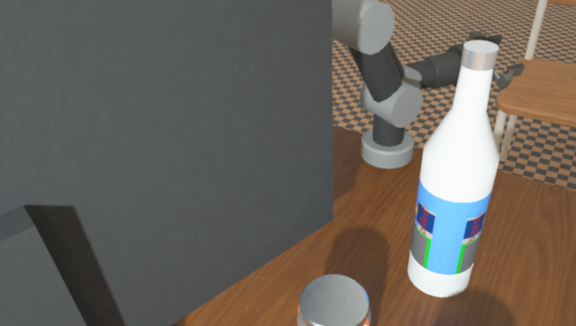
Query: Which is at less depth: the jar at (333, 319) or point (404, 204)?
Result: the jar at (333, 319)
Query: Work out how far the bottle at (456, 181) is from the camera's viewpoint.
Result: approximately 45.7 centimeters
Query: Find the distance between point (495, 189) and the camera.
Result: approximately 71.1 centimeters
Query: depth from camera for point (363, 116)
Result: approximately 231.9 centimeters
Query: Roughly how much farther back than point (174, 274) is point (386, 117)?
Result: approximately 30.2 centimeters
Query: Which sits closer to the camera, point (21, 252) or point (425, 127), in this frame?
Result: point (21, 252)
